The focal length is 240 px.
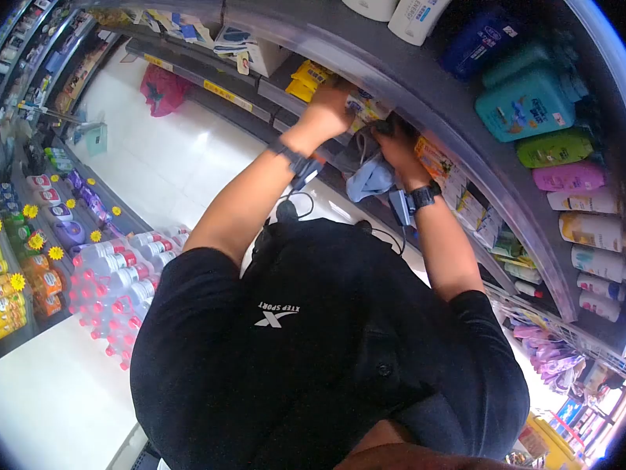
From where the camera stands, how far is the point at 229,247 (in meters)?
0.327

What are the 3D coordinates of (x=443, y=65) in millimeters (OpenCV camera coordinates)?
(210, -268, 269)

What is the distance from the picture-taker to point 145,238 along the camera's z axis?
0.969 metres

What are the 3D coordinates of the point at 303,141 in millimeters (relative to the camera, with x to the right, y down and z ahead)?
(-14, -148, 363)

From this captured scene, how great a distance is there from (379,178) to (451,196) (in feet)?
0.803

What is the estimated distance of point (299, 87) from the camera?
0.536 meters

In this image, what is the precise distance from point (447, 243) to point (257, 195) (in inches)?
12.49

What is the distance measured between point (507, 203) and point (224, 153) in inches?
59.19

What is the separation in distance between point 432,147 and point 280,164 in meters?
0.362

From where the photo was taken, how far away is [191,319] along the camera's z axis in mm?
219

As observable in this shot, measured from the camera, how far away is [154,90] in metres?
1.111

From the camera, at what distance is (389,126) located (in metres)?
0.441

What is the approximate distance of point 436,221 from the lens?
0.377 metres

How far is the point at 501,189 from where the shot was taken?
301mm

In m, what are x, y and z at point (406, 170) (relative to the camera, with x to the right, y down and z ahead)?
(0.172, -0.118, 0.407)

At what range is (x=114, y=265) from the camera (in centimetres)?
67.0
